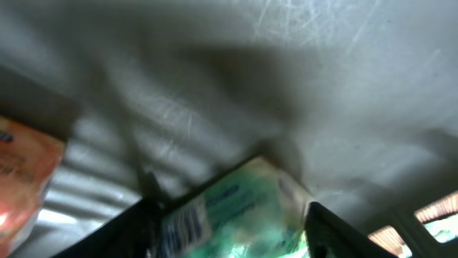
How far off is the teal packet from whoever took this picture? Tell me briefly. -> 0.072 metres from the camera.
Please report the left/right offset of the teal packet from the gripper. Tell me briefly. -> Roughly 0.004 metres right for the teal packet.
